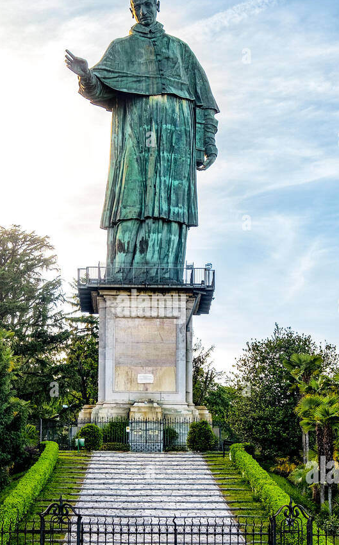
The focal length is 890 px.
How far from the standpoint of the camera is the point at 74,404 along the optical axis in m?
52.8

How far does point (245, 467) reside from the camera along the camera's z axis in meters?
29.0

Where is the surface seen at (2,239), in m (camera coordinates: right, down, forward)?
(-9.93, -1.95, 52.68)

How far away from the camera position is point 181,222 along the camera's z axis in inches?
1665

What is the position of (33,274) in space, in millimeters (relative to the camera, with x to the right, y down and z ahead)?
(-8071, 133, 52378)

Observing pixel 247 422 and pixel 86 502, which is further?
pixel 247 422

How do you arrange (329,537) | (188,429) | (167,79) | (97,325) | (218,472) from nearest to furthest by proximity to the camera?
(329,537) < (218,472) < (188,429) < (167,79) < (97,325)

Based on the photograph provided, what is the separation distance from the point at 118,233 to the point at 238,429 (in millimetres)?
10902

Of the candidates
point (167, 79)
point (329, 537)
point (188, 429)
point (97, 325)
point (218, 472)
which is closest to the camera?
point (329, 537)

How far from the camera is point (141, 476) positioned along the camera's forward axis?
28396 millimetres

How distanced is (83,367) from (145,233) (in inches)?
635

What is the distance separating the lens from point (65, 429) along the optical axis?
3784 cm

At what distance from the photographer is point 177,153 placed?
43.0 metres

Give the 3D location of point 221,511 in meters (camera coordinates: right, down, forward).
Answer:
(1.44, 6.60, 24.09)

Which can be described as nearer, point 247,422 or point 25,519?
point 25,519

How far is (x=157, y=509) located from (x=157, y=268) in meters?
18.3

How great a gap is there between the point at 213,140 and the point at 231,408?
44.6ft

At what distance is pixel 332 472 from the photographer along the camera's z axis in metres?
29.5

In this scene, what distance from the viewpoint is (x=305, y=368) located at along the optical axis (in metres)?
35.3

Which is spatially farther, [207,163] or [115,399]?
[207,163]

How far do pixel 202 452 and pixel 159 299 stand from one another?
26.4ft

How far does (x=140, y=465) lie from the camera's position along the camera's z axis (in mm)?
30056

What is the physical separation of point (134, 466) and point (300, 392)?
9.22 metres
